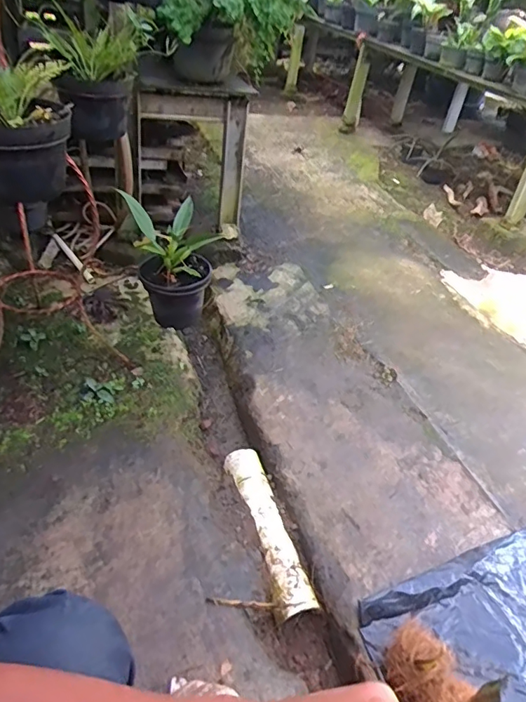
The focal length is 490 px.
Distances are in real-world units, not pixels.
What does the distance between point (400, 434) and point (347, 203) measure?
155.8 cm

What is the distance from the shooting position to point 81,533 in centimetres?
95.4

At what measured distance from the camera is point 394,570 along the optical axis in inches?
37.70

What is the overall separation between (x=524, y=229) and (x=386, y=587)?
1.889m

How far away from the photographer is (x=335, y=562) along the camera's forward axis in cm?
96.6

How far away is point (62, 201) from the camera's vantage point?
180.3 cm

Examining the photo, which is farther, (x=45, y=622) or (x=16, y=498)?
(x=16, y=498)

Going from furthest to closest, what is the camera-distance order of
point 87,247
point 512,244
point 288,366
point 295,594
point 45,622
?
1. point 512,244
2. point 87,247
3. point 288,366
4. point 295,594
5. point 45,622

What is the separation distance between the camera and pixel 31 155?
0.743 metres

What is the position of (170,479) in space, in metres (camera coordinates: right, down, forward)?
(-0.204, 0.283, 1.076)

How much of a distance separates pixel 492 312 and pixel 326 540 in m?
1.158

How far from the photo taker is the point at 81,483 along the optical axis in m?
1.042

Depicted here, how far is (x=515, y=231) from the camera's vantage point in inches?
86.89

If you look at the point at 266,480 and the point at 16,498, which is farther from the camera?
the point at 266,480

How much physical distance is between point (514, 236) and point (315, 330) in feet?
4.119

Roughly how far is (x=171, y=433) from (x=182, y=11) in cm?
105.9

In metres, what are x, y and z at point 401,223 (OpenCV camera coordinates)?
(0.659, -0.605, 2.327)

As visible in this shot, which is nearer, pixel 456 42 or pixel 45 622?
pixel 45 622

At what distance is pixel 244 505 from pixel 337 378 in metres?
0.472

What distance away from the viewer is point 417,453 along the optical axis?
1.198 meters

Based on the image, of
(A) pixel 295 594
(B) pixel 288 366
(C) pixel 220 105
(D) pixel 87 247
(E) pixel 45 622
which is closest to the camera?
(E) pixel 45 622

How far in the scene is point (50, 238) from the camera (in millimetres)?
1703

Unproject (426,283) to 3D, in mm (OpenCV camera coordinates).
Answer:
(638, -264, 1905)
